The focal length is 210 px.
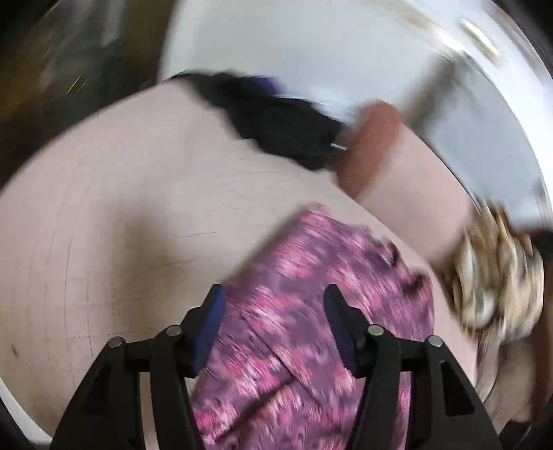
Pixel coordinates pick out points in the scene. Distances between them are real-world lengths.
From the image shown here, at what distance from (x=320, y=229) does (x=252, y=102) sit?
32.7 cm

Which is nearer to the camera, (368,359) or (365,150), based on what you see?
(368,359)

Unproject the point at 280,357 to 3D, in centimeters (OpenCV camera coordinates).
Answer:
(0.6, 14.7, 21.9)

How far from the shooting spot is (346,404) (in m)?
0.195

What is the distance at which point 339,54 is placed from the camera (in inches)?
19.87

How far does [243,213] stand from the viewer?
0.334 meters

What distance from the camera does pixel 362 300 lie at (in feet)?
1.050

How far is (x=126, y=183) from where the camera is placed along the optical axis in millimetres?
273

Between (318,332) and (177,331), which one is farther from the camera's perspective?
(318,332)

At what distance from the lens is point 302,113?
0.415m

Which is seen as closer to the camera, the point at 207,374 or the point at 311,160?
the point at 207,374

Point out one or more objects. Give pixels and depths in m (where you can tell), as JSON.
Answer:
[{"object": "cream quilted bed", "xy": [121, 225], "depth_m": 0.239}, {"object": "rust-and-pink pillow", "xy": [373, 145], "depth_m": 0.458}, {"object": "tan patterned cushion", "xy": [497, 277]}, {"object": "black garment", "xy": [277, 117], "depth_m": 0.406}]

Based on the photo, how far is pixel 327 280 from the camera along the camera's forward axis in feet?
1.017

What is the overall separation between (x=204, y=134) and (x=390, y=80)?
2.027 feet

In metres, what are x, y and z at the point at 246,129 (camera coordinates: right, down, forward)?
(-0.062, -0.223, 0.420)

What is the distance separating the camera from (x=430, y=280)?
1.169 ft

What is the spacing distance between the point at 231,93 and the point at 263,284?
1.557 feet

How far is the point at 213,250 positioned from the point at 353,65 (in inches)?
28.32
